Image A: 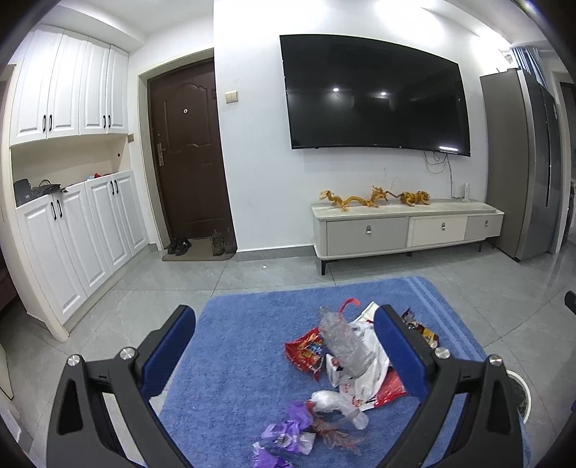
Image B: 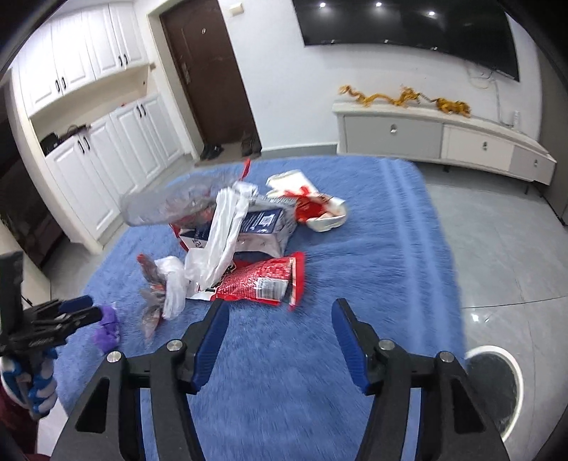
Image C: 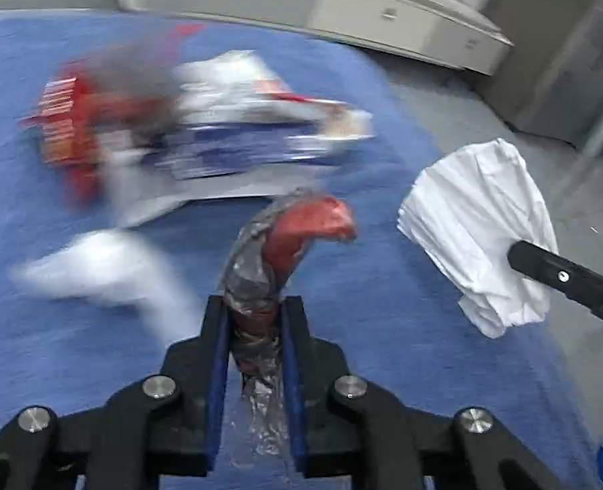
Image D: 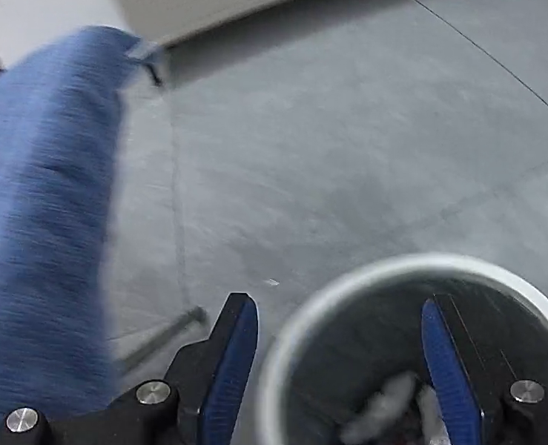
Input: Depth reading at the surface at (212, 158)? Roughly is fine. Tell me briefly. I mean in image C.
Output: About 0.2 m.
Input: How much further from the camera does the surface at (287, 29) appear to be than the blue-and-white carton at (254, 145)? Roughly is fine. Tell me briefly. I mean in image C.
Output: Estimated 1.1 m.
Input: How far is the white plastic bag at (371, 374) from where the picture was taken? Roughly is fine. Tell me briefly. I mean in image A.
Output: 0.3 m from the camera.
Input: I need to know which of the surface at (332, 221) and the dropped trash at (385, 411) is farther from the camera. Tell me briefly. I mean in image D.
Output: I'd go with the surface at (332, 221).
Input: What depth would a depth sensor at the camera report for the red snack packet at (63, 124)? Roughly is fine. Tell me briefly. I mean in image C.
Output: The camera is 0.2 m from the red snack packet at (63, 124).
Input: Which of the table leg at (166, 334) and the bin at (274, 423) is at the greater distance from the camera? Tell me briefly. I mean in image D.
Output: That would be the table leg.
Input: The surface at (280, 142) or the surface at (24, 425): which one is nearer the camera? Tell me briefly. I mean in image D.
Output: The surface at (24, 425) is closer to the camera.
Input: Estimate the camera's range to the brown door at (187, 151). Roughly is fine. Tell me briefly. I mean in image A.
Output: It's 2.0 m away.
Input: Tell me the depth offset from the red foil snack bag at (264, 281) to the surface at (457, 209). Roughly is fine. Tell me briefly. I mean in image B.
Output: It's 0.6 m farther away.
